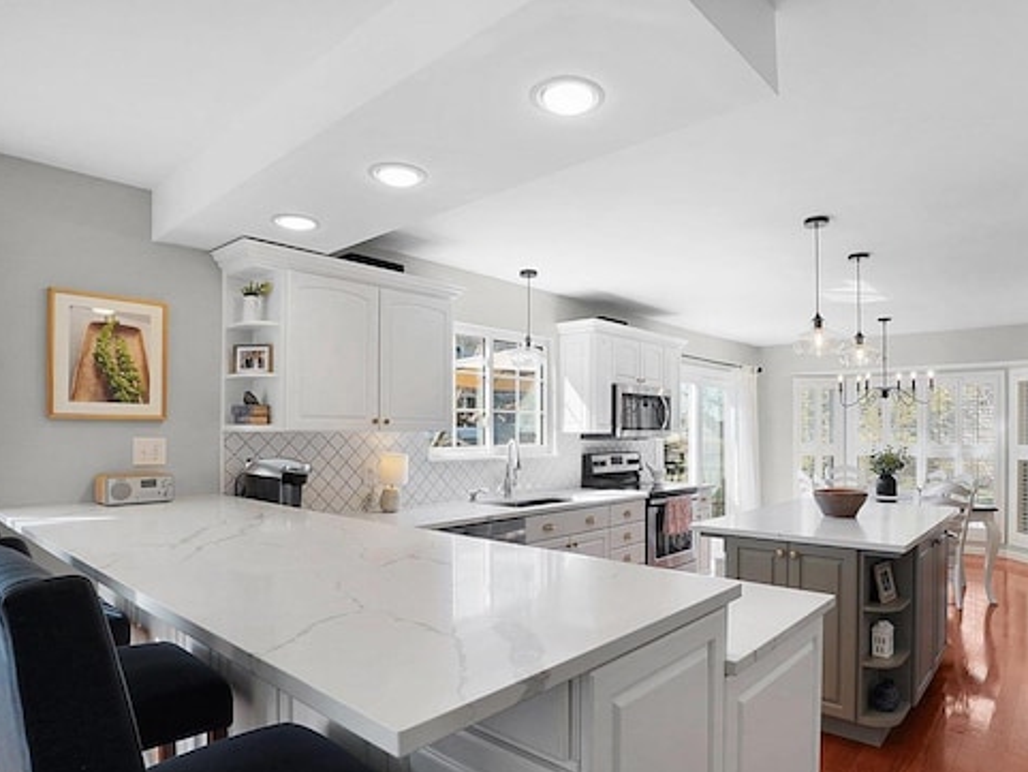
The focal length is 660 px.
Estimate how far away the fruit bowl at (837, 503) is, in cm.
347.5
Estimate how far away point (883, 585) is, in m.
2.877
